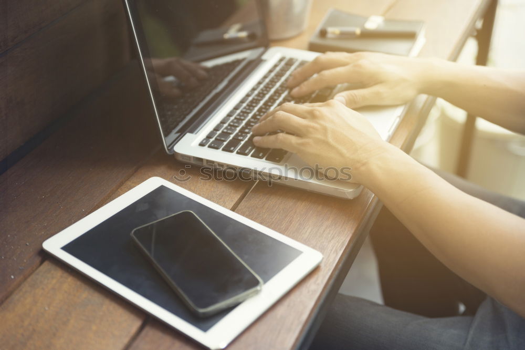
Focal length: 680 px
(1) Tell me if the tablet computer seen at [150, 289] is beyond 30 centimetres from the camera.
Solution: yes
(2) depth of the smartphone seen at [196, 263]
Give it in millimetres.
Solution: 673
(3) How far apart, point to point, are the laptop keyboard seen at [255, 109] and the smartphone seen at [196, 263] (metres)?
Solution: 0.275
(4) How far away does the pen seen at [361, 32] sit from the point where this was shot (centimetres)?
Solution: 101.7
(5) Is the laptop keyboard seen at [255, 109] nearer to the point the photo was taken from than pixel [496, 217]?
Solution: no
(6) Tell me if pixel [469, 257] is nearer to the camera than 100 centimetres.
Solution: yes
